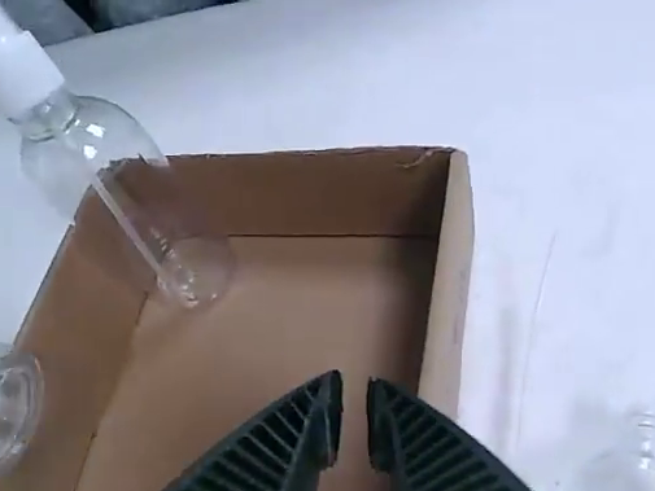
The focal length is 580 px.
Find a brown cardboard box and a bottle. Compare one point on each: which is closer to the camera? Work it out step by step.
Brown cardboard box: at (354, 240), depth: about 30.6 cm
Bottle: at (86, 148), depth: about 21.2 cm
Depths: 21.2 < 30.6
Closer to the camera: bottle
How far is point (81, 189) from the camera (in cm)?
22.1
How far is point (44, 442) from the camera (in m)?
0.254
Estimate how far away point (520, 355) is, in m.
0.259
